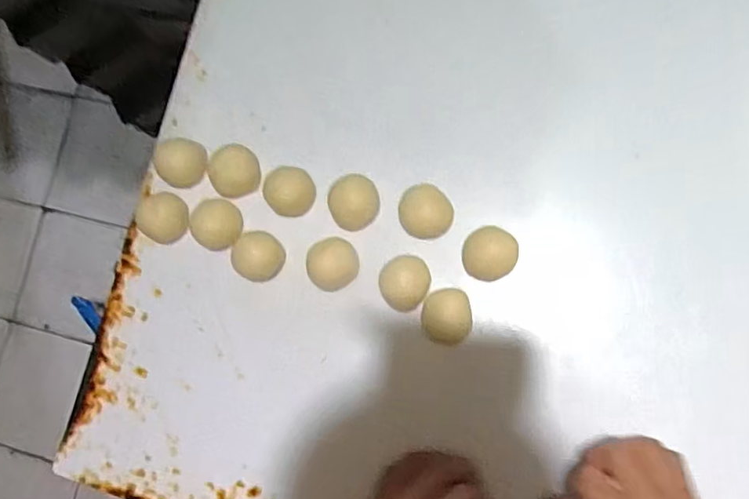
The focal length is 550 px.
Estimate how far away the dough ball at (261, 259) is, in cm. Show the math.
Edge pixels: (230, 256), (285, 256)
Physical size ≈ 4.9 cm
Apparent size = 285 - 230 = 55 px
Depth = focal length * physical size / apparent size = 550 * 4.9 / 55 = 49.0 cm
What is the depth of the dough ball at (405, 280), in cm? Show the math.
Edge pixels: (405, 255), (405, 312)
Physical size ≈ 4.9 cm
Apparent size = 312 - 255 = 57 px
Depth = focal length * physical size / apparent size = 550 * 4.9 / 57 = 47.3 cm
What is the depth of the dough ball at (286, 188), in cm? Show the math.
Edge pixels: (262, 191), (316, 191)
Physical size ≈ 4.7 cm
Apparent size = 316 - 262 = 54 px
Depth = focal length * physical size / apparent size = 550 * 4.7 / 54 = 47.9 cm
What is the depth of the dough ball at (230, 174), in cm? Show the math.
Edge pixels: (234, 143), (234, 198)
Physical size ≈ 5.0 cm
Apparent size = 198 - 143 = 55 px
Depth = focal length * physical size / apparent size = 550 * 5.0 / 55 = 50.0 cm
